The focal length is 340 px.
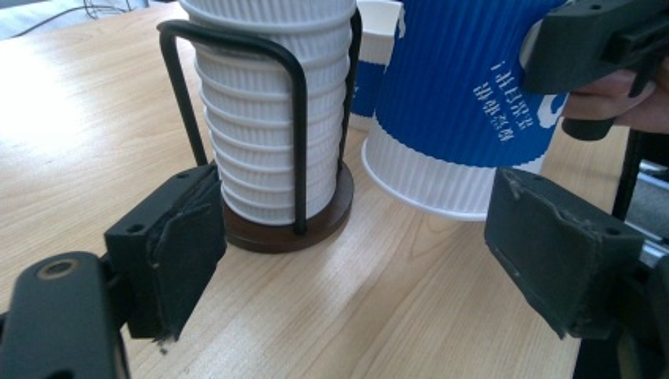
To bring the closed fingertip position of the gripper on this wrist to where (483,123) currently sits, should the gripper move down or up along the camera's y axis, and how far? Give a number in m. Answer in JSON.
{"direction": "up", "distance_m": 0.029}

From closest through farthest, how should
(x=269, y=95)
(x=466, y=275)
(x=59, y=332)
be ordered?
(x=59, y=332)
(x=269, y=95)
(x=466, y=275)

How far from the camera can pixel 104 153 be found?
26.6 centimetres

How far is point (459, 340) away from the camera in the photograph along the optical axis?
0.187m

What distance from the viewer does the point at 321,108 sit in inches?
6.71

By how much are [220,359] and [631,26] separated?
20.5 centimetres

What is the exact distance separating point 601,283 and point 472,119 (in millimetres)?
63

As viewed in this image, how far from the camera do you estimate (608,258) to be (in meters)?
0.066

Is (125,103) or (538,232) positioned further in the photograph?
(125,103)

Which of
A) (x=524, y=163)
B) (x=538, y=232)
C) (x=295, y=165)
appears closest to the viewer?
(x=538, y=232)

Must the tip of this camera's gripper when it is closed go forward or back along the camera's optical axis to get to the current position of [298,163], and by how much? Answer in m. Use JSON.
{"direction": "forward", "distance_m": 0.060}

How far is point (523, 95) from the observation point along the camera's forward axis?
10.9 cm

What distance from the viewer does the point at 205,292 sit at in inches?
7.60

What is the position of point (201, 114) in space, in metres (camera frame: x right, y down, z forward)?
(-0.122, -0.069, 0.312)

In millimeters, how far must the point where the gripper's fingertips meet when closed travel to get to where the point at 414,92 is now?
47

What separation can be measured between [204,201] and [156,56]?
1.222 ft

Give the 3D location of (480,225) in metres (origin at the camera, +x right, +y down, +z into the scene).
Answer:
(0.105, 0.025, 0.247)

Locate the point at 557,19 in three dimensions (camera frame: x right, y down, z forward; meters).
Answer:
(0.060, -0.045, 0.091)

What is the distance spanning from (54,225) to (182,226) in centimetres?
19.9

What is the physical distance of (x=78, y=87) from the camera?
32.6cm

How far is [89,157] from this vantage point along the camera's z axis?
26.2cm

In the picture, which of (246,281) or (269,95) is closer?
(269,95)

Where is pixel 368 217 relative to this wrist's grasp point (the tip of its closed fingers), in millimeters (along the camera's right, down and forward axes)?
(14, 12, 130)

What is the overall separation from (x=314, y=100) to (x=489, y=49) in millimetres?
83

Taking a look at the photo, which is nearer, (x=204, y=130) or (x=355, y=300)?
(x=355, y=300)

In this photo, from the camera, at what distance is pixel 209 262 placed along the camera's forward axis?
9.3cm

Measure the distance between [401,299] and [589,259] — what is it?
0.143 metres
